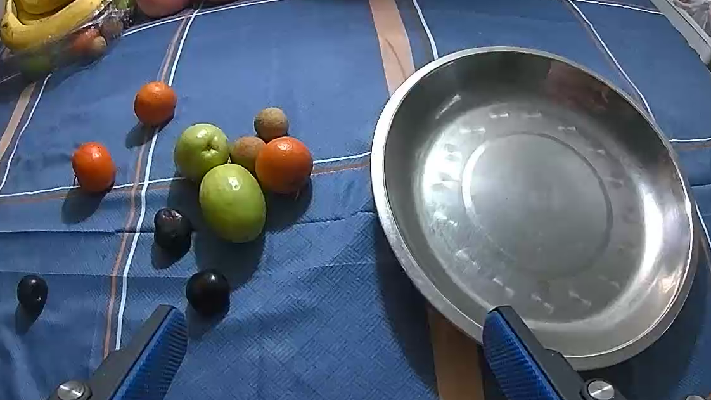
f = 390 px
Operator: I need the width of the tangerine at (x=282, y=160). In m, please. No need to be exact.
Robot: Approximately 0.04 m
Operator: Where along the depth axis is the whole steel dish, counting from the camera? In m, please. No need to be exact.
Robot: Approximately 0.25 m
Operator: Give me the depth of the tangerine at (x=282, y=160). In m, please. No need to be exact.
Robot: Approximately 0.24 m
